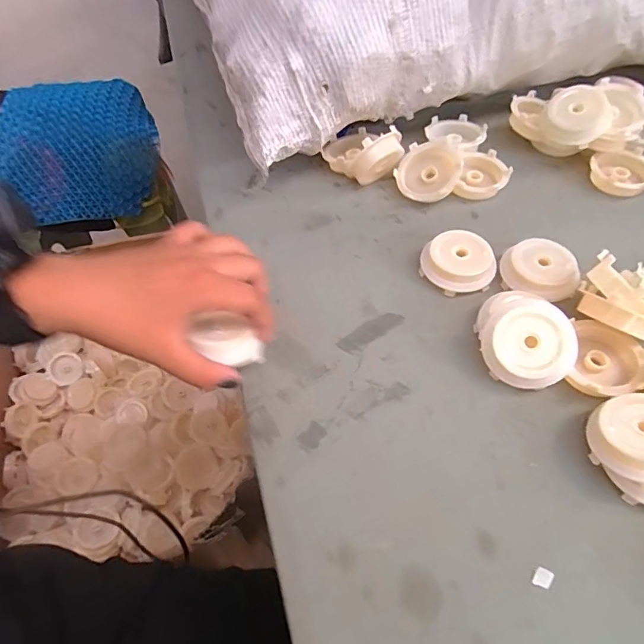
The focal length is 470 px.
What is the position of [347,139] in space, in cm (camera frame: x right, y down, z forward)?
(2.6, -18.2, 46.8)

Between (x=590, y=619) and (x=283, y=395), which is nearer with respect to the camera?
(x=590, y=619)

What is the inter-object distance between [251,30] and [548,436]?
37.3 cm

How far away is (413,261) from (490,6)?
0.221 metres

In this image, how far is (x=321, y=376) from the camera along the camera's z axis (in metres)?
0.331

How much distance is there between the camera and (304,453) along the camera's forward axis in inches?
11.70

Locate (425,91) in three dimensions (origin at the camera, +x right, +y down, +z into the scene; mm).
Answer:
(95, -211, 430)

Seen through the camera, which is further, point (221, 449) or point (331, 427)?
point (221, 449)

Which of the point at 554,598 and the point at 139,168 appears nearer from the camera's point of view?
the point at 554,598

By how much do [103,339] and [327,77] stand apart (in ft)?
0.882

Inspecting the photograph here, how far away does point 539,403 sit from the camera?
0.315 m

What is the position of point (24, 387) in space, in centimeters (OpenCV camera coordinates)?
(-50.8, 11.2, 80.4)

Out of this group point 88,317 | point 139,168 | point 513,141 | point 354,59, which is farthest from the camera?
point 139,168

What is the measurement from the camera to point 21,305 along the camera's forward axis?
0.255m

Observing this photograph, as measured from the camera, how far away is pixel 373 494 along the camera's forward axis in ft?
0.924

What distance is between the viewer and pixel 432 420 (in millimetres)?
308

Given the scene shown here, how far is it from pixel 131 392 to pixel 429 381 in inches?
23.01

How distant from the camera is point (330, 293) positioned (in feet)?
1.226

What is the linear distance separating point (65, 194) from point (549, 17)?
0.775 meters

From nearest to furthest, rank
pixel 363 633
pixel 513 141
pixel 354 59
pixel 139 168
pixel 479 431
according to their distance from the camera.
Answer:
pixel 363 633 < pixel 479 431 < pixel 354 59 < pixel 513 141 < pixel 139 168

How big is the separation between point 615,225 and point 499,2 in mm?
214

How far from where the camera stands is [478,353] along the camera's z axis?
0.339 metres

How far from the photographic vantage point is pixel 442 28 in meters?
0.388
